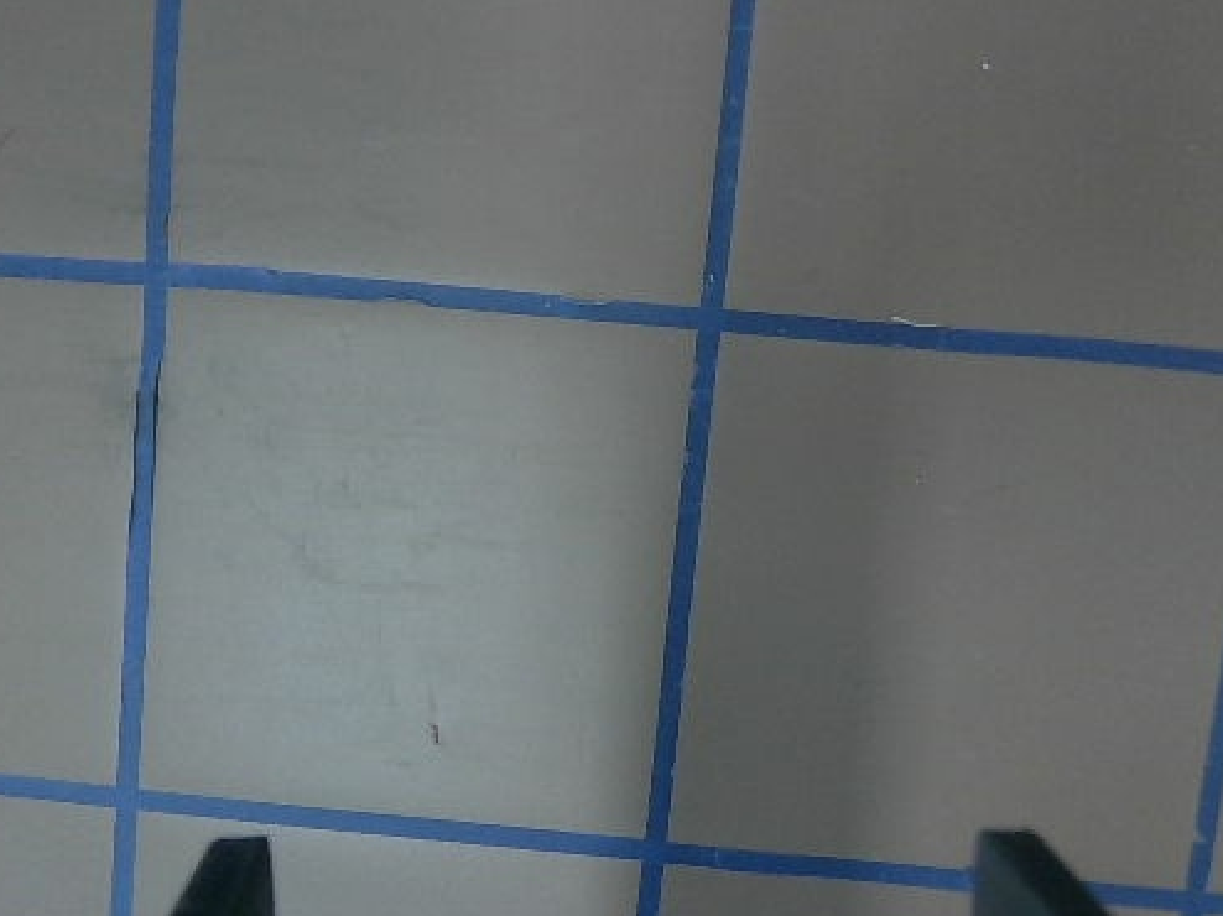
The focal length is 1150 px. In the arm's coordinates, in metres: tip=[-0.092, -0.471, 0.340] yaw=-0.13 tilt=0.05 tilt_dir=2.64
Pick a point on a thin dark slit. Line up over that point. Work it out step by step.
Thin dark slit: pixel (137, 417)
Where the gripper would land: (591, 511)
Offset right in the picture ≈ -0.200 m
Offset up in the picture ≈ 0.042 m
Picture right, in the arm's axes = (cos(yaw), sin(yaw)) = (cos(-0.13), sin(-0.13)) = (0.992, -0.130)
Picture up, in the arm's axes = (-sin(yaw), cos(yaw)) = (0.130, 0.992)
Move = offset right · picture right + offset up · picture up = -0.200 · (0.992, -0.130) + 0.042 · (0.130, 0.992) = (-0.193, 0.068) m
Target = tip + move = (-0.092, -0.471) + (-0.193, 0.068) = (-0.285, -0.403) m
Distance to move = √((-0.193)² + 0.068²) = 0.205 m
Lined up before moving (within 0.02 m)? 0.205 ≥ 0.02, so no
